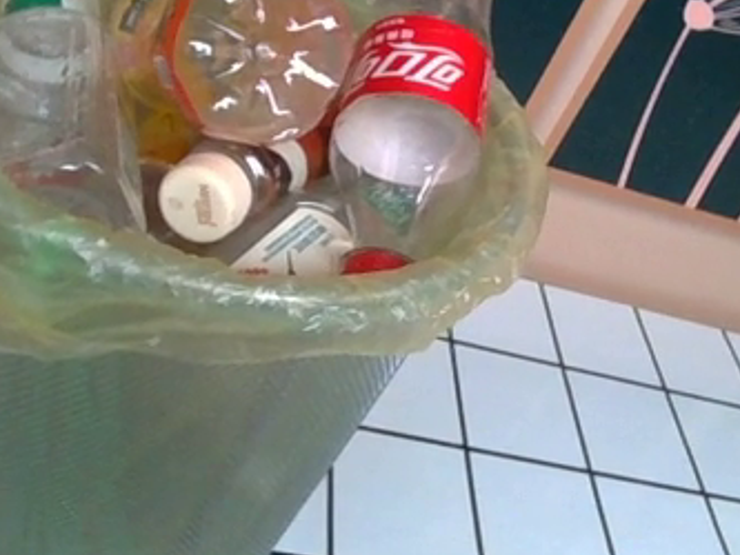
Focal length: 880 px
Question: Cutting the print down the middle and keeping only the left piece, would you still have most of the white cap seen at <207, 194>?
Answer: yes

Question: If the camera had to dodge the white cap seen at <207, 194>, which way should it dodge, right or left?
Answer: right

